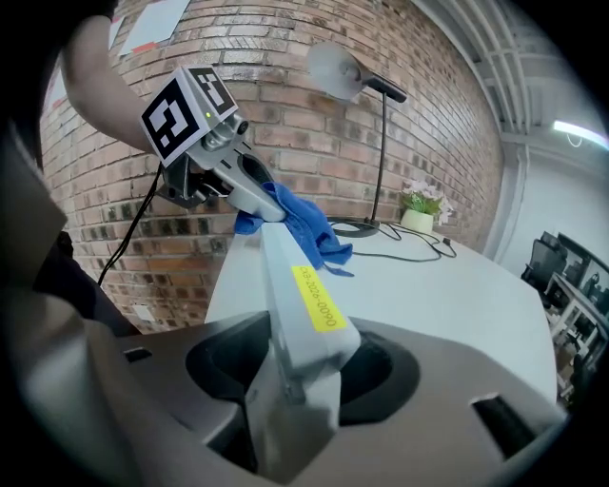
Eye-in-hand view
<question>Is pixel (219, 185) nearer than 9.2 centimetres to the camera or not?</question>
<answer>No</answer>
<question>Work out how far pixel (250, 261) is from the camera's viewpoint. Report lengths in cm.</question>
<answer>~19.1 centimetres</answer>
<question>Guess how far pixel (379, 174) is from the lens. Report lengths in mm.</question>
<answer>~368 millimetres</answer>
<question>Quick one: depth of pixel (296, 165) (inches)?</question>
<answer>~14.5 inches</answer>
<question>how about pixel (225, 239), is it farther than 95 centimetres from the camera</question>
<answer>No</answer>
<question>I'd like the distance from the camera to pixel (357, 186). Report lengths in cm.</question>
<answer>~44.3 centimetres</answer>
